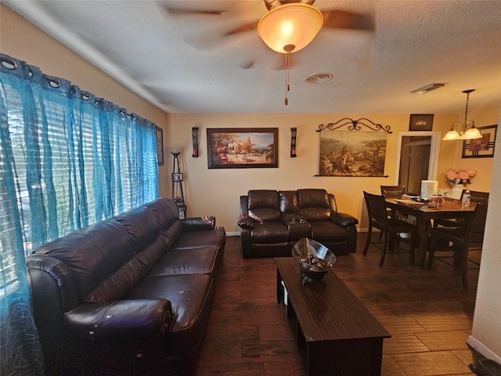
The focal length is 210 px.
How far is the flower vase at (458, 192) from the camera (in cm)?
384.0
